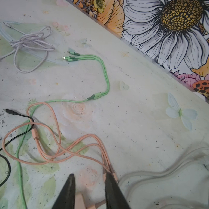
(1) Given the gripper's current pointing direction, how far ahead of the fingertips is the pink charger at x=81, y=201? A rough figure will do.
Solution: It's 0.06 meters.
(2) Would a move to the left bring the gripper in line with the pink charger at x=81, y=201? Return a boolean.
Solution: True
